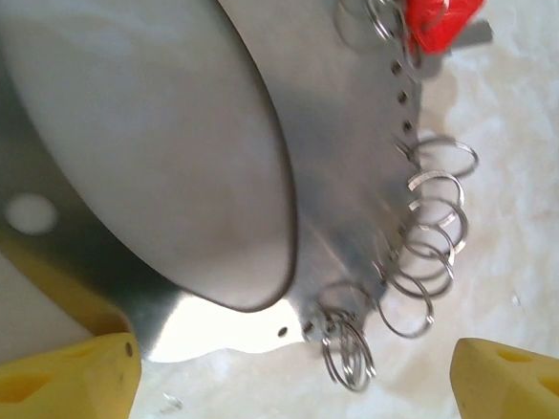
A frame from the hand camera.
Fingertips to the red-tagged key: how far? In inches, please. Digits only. 4.4
